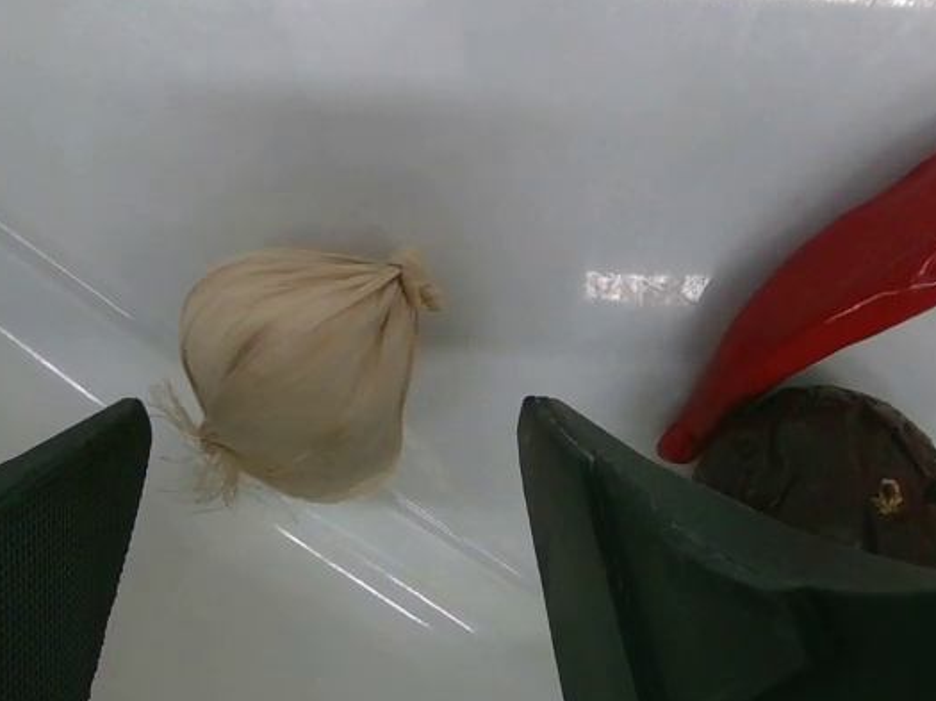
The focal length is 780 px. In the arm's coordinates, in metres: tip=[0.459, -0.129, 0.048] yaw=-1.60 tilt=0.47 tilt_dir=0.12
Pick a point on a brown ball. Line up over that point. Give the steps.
Brown ball: at (817, 453)
Spot straight below the gripper: (333, 412)
Error right in the image ≈ 0.089 m
Error up in the image ≈ -0.001 m
Image right, in the arm's axes = (cos(yaw), sin(yaw)) = (cos(-1.60), sin(-1.60)) = (-0.029, -1.000)
Image up, in the arm's axes = (-sin(yaw), cos(yaw)) = (1.000, -0.029)
Move = error right * image right + error up * image up = 0.089 * (-0.029, -1.000) + (-0.001) * (1.000, -0.029) = (-0.004, -0.089) m
Goal = tip + move = (0.459, -0.129) + (-0.004, -0.089) = (0.455, -0.218) m
Length of the move = sqrt((-0.004)^2 + (-0.089)^2) = 0.089 m
Lined up to begin with (within 0.02 m)? 0.089 >= 0.02, so no
